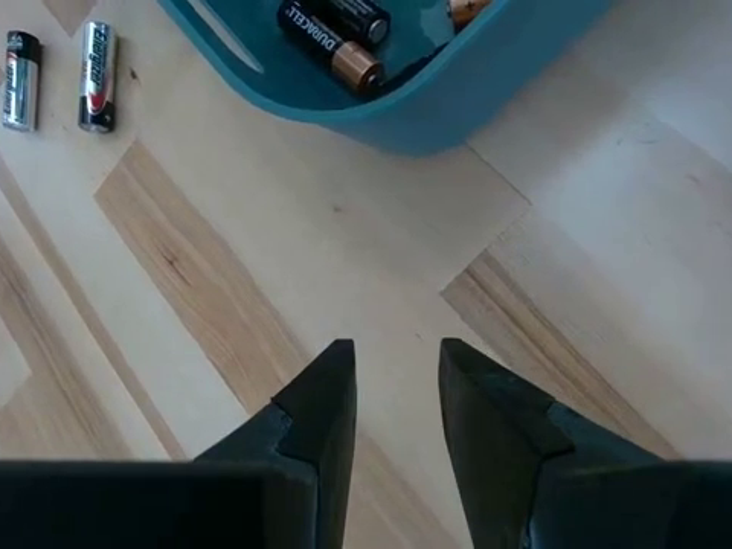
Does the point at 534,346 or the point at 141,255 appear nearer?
the point at 534,346

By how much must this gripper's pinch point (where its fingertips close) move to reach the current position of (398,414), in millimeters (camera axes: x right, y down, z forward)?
(6, 30, 69)

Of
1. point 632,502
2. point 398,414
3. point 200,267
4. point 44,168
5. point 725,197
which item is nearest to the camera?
point 632,502

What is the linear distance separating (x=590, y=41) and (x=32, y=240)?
0.267 metres

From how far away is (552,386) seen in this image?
0.162m

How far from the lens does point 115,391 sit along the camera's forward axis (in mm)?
224

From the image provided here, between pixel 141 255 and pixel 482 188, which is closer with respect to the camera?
pixel 482 188

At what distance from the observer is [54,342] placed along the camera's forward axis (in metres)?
0.240

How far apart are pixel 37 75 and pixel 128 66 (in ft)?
0.203

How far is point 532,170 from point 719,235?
0.057 metres

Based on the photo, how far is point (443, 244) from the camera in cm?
17.7

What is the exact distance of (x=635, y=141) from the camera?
0.158 m

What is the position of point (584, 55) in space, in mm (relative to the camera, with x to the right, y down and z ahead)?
(71, -71, 165)

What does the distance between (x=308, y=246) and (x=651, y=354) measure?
0.122m

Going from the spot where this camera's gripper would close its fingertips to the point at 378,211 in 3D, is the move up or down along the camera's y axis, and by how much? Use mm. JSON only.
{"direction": "up", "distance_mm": 43}

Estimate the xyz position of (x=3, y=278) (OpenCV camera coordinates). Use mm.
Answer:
(-194, 2, 255)

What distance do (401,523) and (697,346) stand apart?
4.38 inches

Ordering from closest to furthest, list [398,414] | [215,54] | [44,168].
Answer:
[215,54]
[398,414]
[44,168]

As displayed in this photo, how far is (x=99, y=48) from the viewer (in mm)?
227

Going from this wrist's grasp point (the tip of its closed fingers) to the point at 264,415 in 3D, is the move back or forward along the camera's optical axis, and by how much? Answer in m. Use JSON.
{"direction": "back", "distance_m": 0.039}

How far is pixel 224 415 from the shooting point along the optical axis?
20.3 centimetres

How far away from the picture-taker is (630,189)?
15.8 centimetres

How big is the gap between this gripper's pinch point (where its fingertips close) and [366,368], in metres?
0.076

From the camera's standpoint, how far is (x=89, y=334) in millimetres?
232

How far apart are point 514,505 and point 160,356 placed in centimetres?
18.6

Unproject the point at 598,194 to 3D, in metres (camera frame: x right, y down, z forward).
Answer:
(0.074, -0.025, 0.161)

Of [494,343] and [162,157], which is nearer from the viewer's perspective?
[494,343]
